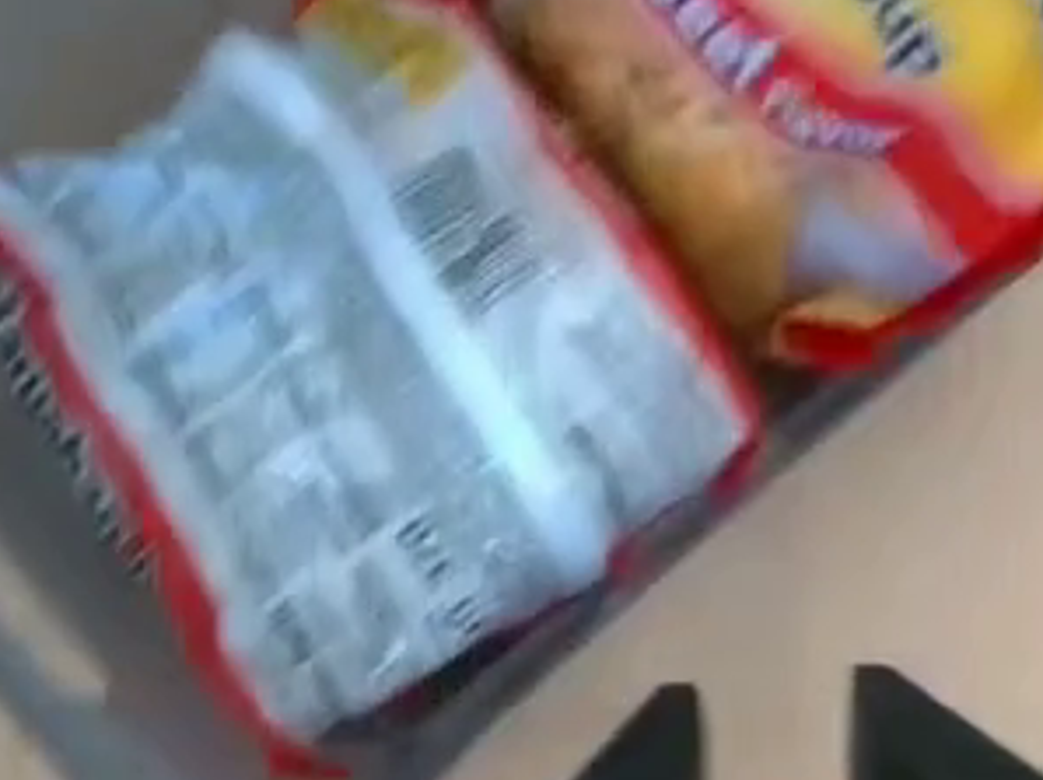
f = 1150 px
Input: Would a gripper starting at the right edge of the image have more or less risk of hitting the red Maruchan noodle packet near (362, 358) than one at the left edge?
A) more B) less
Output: B
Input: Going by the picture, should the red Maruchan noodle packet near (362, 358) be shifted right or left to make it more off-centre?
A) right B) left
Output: B
